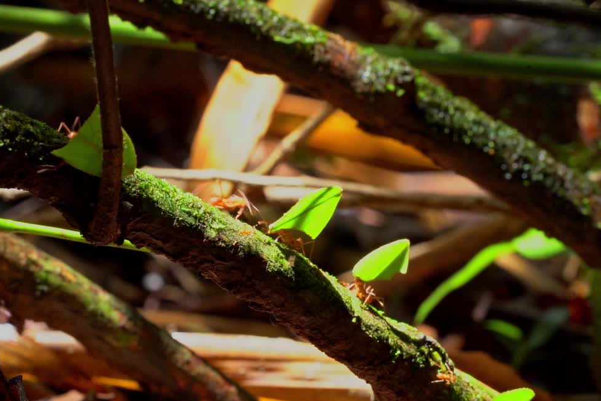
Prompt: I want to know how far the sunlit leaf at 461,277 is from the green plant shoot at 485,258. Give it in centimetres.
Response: 0.8 cm.

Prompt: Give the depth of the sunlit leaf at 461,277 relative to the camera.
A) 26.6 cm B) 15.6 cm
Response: A) 26.6 cm

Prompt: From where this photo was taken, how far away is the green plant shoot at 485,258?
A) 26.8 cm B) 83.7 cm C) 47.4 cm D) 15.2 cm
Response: A) 26.8 cm

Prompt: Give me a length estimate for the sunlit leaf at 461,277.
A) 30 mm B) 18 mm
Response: A) 30 mm

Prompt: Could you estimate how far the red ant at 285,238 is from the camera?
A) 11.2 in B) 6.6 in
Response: B) 6.6 in

